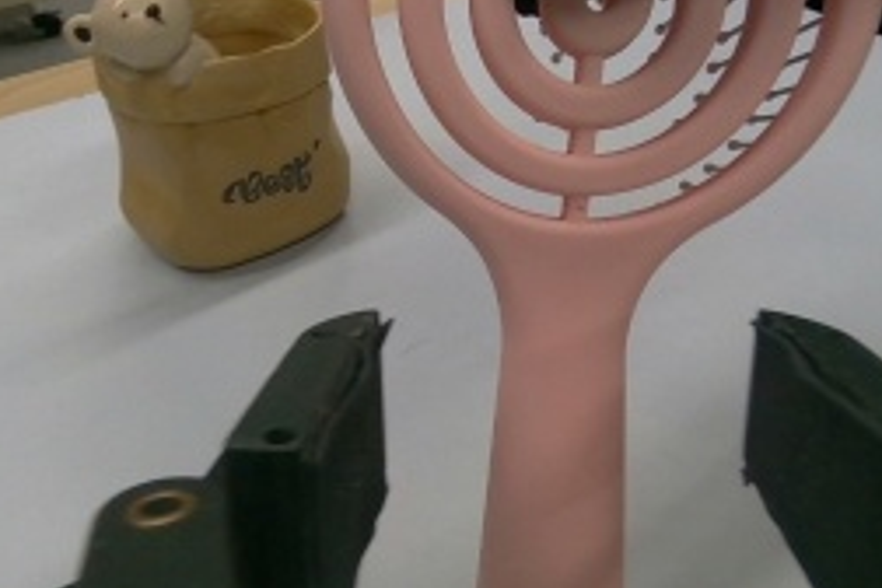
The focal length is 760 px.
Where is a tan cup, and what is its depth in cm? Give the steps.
Position in the image: (232, 141)
Opposite edges: (120, 146), (330, 106)
Apparent size = sqrt((330 - 120)^2 + (146 - 106)^2) = 214 px
Actual size ≈ 7.2 cm
Distance from the camera = focal length * actual size / apparent size = 760 * 7.2 / 214 = 25.6 cm
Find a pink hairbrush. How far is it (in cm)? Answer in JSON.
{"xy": [575, 253], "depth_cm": 11.1}
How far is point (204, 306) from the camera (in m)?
0.268
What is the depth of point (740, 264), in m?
0.289
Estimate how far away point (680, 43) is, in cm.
9.8
